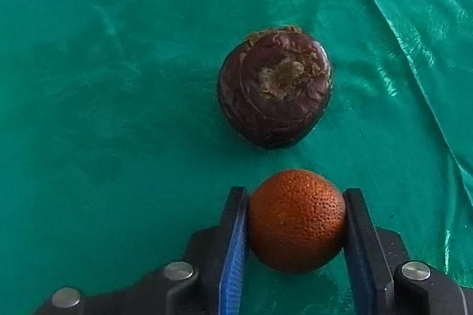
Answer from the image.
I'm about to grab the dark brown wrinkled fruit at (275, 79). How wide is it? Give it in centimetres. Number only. 4.3
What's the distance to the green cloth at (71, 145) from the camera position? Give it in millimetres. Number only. 133
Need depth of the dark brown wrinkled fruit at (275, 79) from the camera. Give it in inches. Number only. 5.2
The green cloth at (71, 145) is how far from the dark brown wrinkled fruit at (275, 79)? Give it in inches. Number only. 3.4
